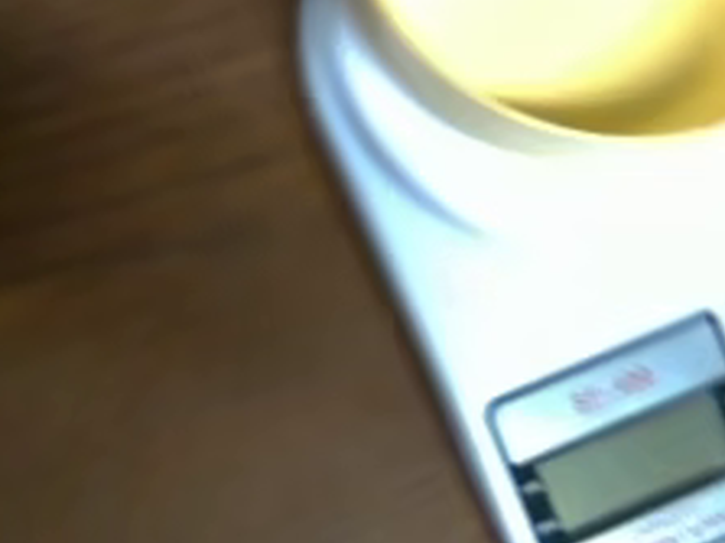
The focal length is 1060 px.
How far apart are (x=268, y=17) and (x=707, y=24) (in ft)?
0.398

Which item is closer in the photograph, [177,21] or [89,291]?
[89,291]

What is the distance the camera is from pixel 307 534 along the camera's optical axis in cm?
28.2

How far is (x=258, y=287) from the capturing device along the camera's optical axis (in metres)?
0.297

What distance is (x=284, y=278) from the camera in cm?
29.9

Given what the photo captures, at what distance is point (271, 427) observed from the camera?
0.945ft

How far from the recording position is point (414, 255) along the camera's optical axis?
28.5cm

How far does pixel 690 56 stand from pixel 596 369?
0.273 ft

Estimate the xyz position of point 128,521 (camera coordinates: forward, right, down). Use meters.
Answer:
(0.275, -0.063, 0.067)

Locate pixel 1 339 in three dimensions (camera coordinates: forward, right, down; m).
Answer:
(0.282, -0.100, 0.019)

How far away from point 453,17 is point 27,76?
0.124 m

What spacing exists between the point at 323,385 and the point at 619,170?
9.5 cm

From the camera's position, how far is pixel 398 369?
29.8cm

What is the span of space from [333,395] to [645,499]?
8.3 centimetres

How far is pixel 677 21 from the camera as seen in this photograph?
0.954 ft

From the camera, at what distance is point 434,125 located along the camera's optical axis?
0.279 metres

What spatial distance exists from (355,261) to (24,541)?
0.391ft

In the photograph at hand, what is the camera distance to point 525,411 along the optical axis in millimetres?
279

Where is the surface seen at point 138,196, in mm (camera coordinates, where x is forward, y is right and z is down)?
(299, -65, -22)

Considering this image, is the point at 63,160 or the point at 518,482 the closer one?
the point at 518,482

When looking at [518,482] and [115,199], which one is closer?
[518,482]
